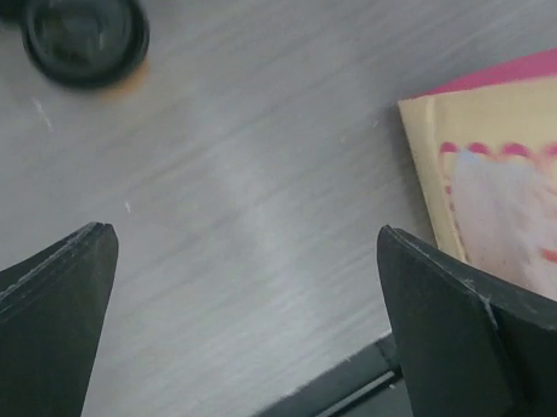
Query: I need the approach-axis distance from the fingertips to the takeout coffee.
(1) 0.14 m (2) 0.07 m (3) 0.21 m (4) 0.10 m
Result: 3
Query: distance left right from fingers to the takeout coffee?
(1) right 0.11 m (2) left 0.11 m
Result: 2
